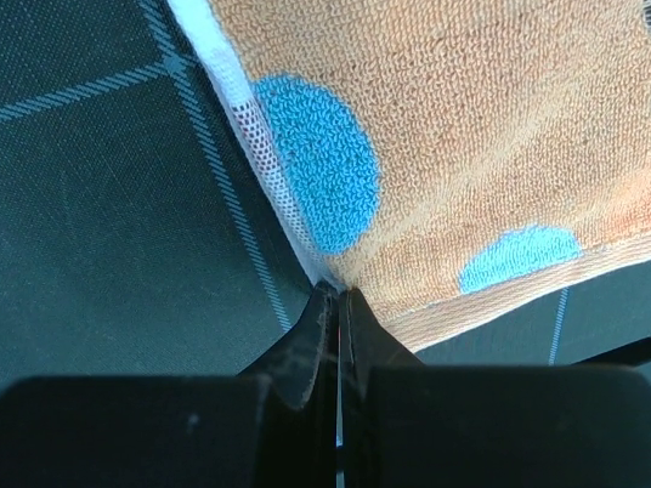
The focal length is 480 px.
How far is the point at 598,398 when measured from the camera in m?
0.033

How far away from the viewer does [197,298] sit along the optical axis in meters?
0.142

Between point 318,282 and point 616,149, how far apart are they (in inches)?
3.64

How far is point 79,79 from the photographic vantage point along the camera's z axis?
98 mm

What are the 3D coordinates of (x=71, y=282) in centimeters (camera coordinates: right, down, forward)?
(-6.7, 1.0, 12.9)

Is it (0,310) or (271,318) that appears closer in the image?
(0,310)

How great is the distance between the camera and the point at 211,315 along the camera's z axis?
14.8 cm

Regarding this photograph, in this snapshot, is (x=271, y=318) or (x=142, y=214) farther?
(x=271, y=318)

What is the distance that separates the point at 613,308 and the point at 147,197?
189mm

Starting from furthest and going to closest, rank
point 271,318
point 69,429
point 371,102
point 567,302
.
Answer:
point 567,302 → point 271,318 → point 371,102 → point 69,429

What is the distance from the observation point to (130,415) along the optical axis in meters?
0.033

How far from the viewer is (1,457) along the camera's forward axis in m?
0.032

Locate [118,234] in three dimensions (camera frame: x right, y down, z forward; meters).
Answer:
(-0.052, -0.002, 0.123)

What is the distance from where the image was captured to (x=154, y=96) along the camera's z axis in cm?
10.3

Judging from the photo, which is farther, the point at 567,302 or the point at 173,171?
the point at 567,302

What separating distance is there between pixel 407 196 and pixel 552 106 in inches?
1.69

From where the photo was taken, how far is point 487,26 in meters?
0.102

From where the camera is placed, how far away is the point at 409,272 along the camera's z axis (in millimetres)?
145

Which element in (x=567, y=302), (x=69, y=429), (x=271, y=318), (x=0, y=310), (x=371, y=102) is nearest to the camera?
(x=69, y=429)

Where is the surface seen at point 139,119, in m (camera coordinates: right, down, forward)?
(-0.041, -0.027, 0.106)

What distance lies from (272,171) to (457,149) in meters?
0.047

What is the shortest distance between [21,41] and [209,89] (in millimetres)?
35
